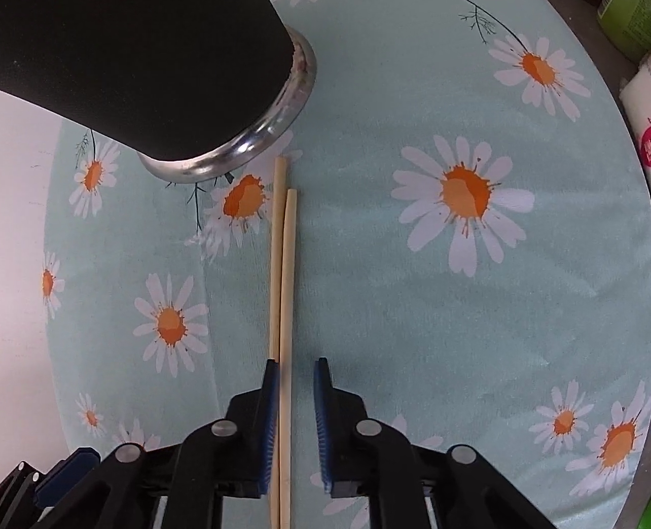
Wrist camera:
Q: Which object lies further away from the lens, the surface at <104, 377> or the surface at <125, 89>? Answer in a sentence.
A: The surface at <104, 377> is the more distant one.
Q: What's the range from the camera to the surface at <391, 410>? Answer in a sentence.
A: The depth is 119 millimetres.
Q: Give me the range from the camera to the surface at <490, 310>. Tell me briefly.
A: Roughly 114 millimetres from the viewpoint.
Q: How far back from the lens is the surface at <420, 177>? Tell me briefly.
A: 125 millimetres from the camera.
Q: For the log: distance between the surface at <391, 119> and the surface at <125, 89>? Answer in a sentence.
A: I'd say 110 millimetres.
